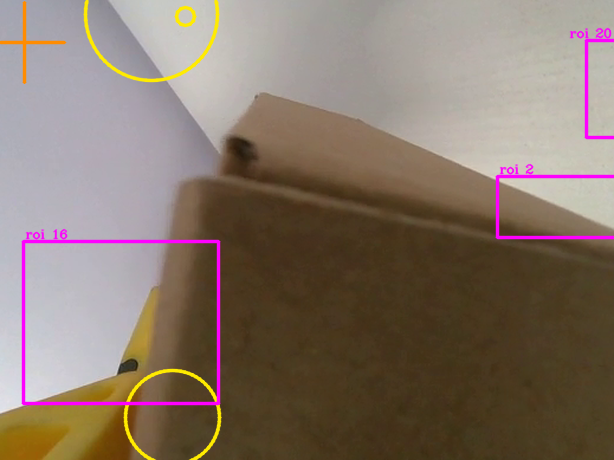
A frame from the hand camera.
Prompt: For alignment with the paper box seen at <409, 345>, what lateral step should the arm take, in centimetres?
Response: 1.2 cm to the right.

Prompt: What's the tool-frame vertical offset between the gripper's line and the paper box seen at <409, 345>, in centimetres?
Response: 3.7 cm up.

